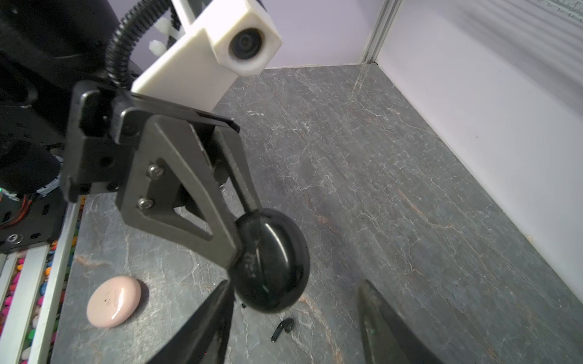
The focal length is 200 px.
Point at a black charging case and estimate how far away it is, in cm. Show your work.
Position in the image: (271, 261)
Edge pixels: (240, 257), (309, 266)
Span in pixels = √((309 - 240)² + (266 - 257)²) = 70 px
Physical span ≈ 3.5 cm
Distance = focal length · physical span / span in pixels = 200 · 3.5 / 70 = 10.0 cm
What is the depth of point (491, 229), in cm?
37.6
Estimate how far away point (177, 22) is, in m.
0.123
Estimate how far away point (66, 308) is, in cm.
23.6
